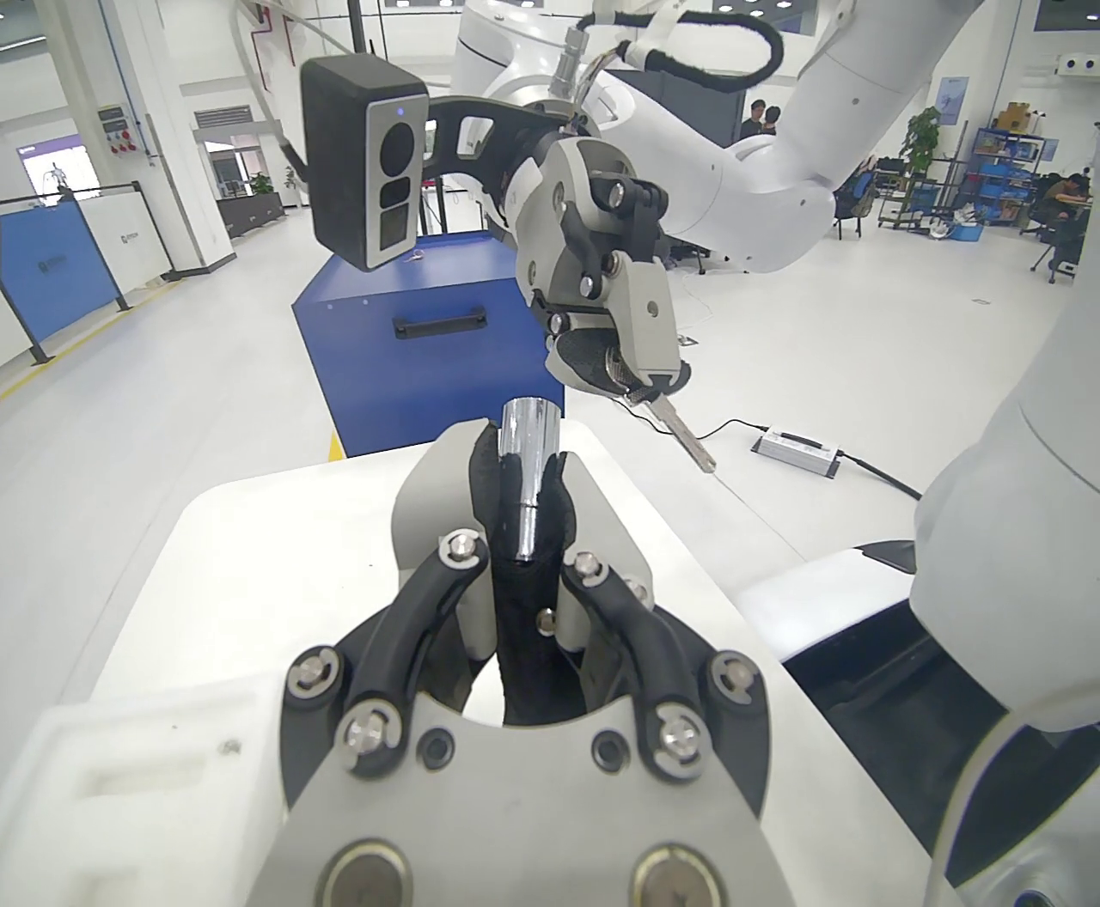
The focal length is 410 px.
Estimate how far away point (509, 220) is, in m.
0.212
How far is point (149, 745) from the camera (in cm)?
27.7
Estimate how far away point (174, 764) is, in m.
0.268
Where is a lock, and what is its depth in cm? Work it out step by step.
Pixel: (530, 440)
Opposite edges: (521, 559), (531, 396)
Size in pixels = √((531 − 521)² + (559 − 396)²) = 163 px
Physical size ≈ 4.9 cm
Distance = focal length × physical size / size in pixels = 410 × 4.9 / 163 = 12.3 cm
